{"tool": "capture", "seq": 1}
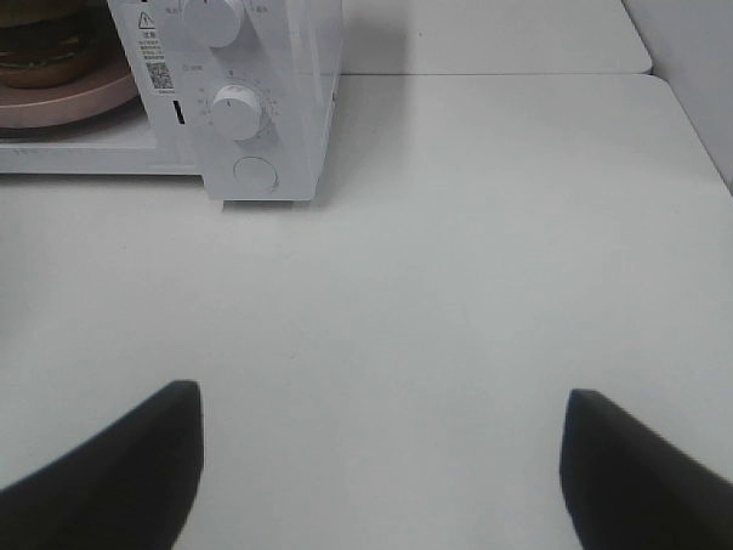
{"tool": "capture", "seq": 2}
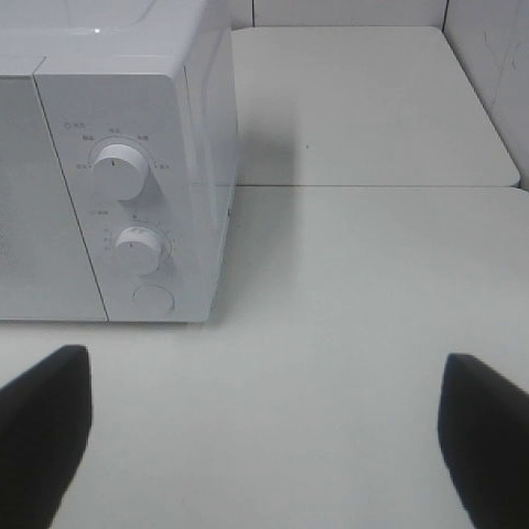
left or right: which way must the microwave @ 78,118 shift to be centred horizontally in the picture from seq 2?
Right.
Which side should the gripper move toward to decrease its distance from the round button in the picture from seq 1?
Left.
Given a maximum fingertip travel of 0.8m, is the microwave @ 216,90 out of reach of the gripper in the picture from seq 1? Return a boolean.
False
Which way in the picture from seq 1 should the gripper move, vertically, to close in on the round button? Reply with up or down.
Up.
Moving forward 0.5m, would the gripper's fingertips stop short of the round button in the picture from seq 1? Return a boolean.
False
